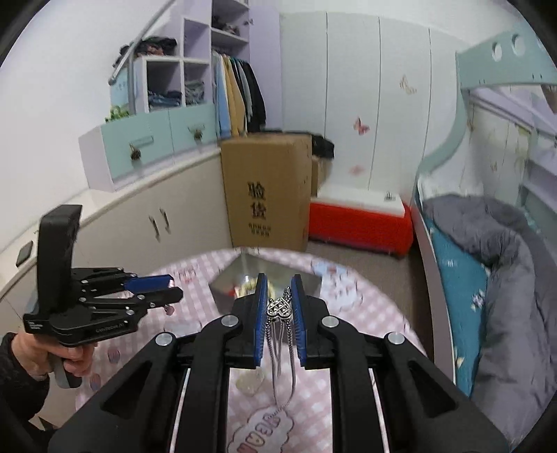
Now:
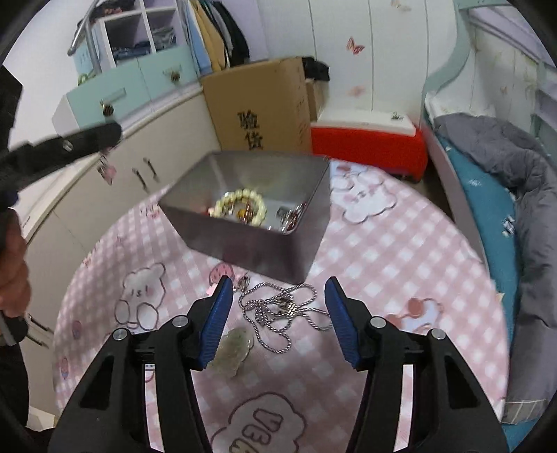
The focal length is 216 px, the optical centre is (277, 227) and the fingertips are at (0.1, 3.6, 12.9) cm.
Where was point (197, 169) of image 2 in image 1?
[234, 264]
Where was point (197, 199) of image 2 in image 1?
[227, 280]
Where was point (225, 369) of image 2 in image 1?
[247, 391]
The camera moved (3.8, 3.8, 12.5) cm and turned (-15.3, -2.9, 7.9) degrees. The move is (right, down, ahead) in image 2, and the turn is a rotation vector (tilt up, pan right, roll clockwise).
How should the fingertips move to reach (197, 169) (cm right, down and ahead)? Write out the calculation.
Match in image 1: (234, 264)
Lens distortion: too large to triangulate
Depth ≈ 22.4 cm
Right of the camera ≈ -9.0 cm
Down from the camera ≈ -6.4 cm
Offset = (right, down, depth) − fingertips = (-9.0, -6.4, 22.4) − (0.1, 3.6, 12.9) = (-9.1, -10.0, 9.5) cm
Between the fingers? no
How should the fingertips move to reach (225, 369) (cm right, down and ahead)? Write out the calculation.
Match in image 1: (247, 391)
Lens distortion: too large to triangulate
Depth ≈ 13.0 cm
Right of the camera ≈ -3.9 cm
Down from the camera ≈ 10.5 cm
Offset = (right, down, depth) − fingertips = (-3.9, 10.5, 13.0) − (0.1, 3.6, 12.9) = (-4.0, 6.9, 0.1) cm
Between the fingers? no
